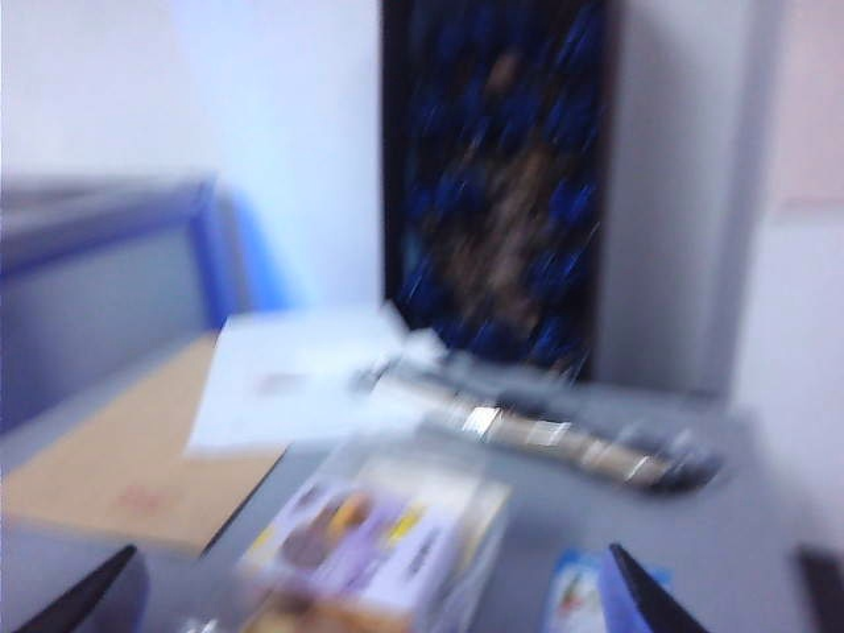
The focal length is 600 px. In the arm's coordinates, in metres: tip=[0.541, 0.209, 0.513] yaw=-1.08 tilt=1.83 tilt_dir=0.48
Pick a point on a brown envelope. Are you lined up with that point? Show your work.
Brown envelope: pixel (119, 478)
Going straight down, the gripper lands: below the picture
Error right in the picture ≈ -0.166 m
Error up in the picture ≈ 0.207 m
Picture right, in the arm's axes = (cos(yaw), sin(yaw)) = (cos(-1.08), sin(-1.08)) = (0.471, -0.882)
Picture up, in the arm's axes = (-sin(yaw), cos(yaw)) = (0.882, 0.471)
Move = error right × picture right + error up × picture up = -0.166 × (0.471, -0.882) + 0.207 × (0.882, 0.471) = (0.104, 0.244) m
New position = tip + move = (0.541, 0.209) + (0.104, 0.244) = (0.645, 0.453) m
Length of the move = √(0.104² + 0.244²) = 0.265 m
Lined up (within 0.02 m)? 0.265 ≥ 0.02, so no
